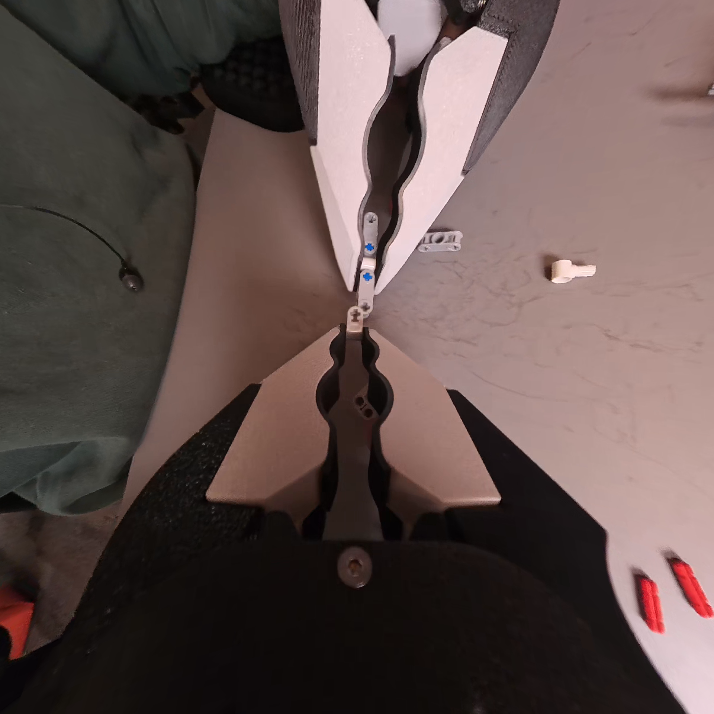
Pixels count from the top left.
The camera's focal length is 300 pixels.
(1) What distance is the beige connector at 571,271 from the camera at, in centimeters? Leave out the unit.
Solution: 13.4
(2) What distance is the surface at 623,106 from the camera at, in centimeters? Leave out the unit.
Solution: 14.3
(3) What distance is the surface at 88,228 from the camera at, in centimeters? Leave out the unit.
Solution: 20.8
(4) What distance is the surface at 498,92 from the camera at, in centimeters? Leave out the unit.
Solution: 10.9
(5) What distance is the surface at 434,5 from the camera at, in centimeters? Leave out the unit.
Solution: 10.8
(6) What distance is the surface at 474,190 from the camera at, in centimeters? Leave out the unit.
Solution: 16.6
